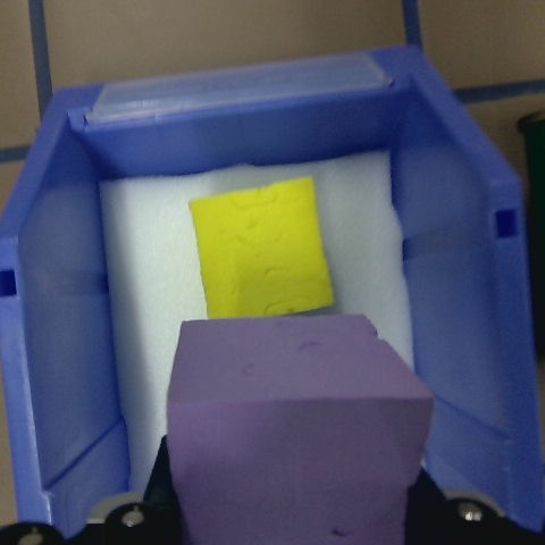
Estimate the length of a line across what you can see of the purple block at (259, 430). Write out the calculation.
Real size ≈ 5.6 cm
Edge pixels: (167, 430), (428, 430)
Size in the image = 428 - 167 = 261 px
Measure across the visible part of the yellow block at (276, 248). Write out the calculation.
Real size ≈ 5.7 cm
Edge pixels: (200, 262), (321, 241)
Size in the image = √((321 - 200)² + (262 - 241)²) = 123 px
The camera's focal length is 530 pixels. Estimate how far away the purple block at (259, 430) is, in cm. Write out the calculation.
Distance from the camera = focal length × real size / size in the image = 530 × 5.6 / 261 = 11.4 cm
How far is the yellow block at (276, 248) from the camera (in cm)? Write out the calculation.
Distance from the camera = focal length × real size / size in the image = 530 × 5.7 / 123 = 24.6 cm
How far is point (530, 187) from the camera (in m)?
0.28
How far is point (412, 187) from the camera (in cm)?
27.6
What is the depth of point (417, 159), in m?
0.26
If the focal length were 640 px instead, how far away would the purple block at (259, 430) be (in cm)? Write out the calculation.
Distance from the camera = focal length × real size / size in the image = 640 × 5.6 / 261 = 13.7 cm
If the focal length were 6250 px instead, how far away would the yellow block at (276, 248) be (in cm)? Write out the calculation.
Distance from the camera = focal length × real size / size in the image = 6250 × 5.7 / 123 = 289.6 cm
